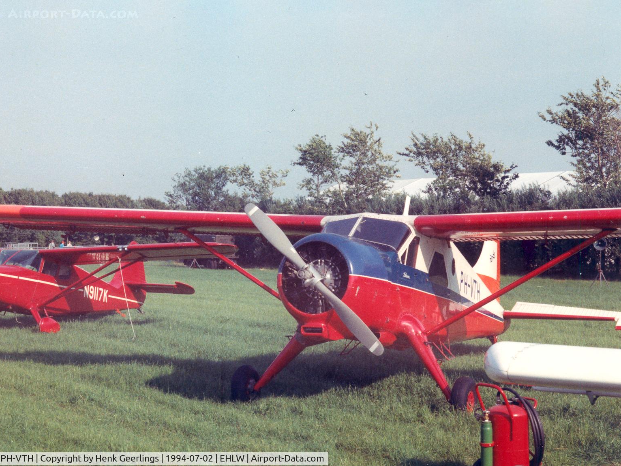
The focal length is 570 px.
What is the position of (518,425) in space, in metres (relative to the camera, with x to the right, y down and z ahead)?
(1.55, 1.43, 4.24)

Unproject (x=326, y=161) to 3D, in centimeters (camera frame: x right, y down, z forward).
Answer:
(99, -456, 3619)

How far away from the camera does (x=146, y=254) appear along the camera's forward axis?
12107 mm

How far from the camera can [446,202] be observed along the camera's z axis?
1147 inches

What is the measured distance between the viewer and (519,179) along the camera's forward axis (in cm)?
3676

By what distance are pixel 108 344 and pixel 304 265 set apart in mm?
6491

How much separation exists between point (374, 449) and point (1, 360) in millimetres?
7016

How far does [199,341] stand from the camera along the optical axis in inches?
438

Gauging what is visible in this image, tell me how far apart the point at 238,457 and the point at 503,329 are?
21.1 ft

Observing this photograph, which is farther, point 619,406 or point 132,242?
point 132,242

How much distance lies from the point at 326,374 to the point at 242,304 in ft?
30.7

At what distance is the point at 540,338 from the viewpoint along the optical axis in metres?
11.3

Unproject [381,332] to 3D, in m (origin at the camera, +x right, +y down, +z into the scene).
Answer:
(0.84, 1.17, 6.69)

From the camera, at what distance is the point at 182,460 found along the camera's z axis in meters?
4.89

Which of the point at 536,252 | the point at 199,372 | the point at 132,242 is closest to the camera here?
the point at 199,372

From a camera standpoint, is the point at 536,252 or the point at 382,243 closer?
the point at 382,243

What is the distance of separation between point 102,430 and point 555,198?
25629 mm

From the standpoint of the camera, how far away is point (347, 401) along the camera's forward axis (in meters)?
6.99

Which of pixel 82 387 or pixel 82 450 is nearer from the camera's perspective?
pixel 82 450

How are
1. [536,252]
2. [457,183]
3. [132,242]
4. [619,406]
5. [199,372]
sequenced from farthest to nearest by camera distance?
[457,183] > [536,252] > [132,242] > [199,372] > [619,406]

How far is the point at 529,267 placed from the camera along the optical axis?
25867 millimetres

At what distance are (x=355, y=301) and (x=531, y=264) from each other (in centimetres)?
2187

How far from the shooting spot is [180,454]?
4.99 meters
